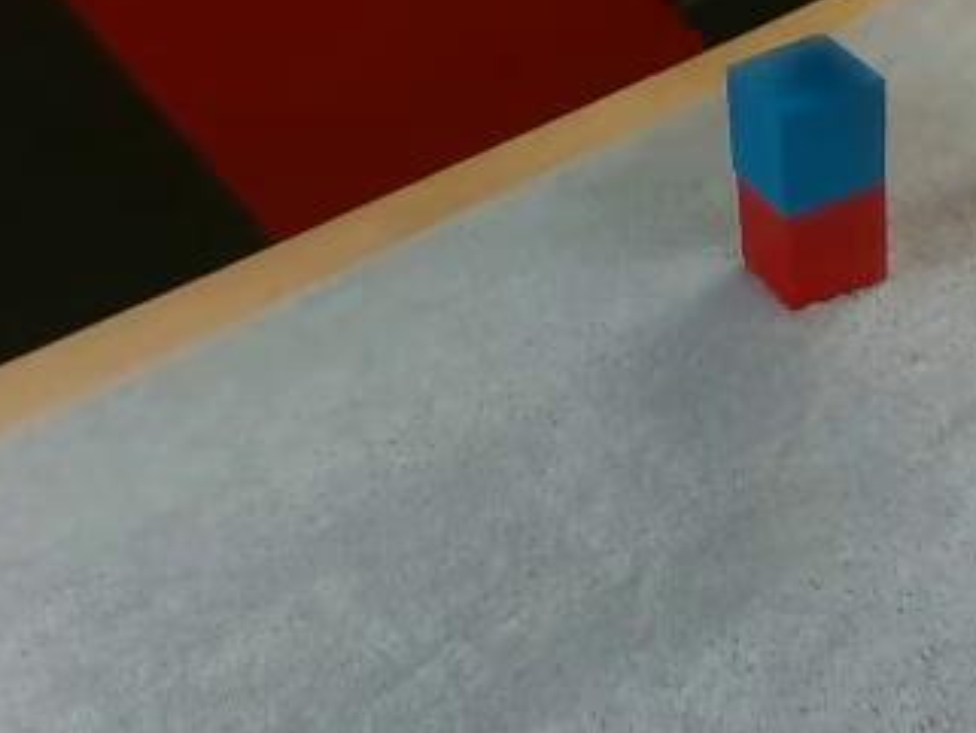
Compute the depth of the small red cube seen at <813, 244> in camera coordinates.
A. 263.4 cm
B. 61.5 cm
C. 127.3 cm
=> B.
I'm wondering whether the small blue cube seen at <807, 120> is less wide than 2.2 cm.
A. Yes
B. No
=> B.
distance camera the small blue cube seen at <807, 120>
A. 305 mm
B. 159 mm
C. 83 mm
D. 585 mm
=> D.
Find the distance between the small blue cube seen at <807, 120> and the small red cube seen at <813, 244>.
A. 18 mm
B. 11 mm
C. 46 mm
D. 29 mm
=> C.
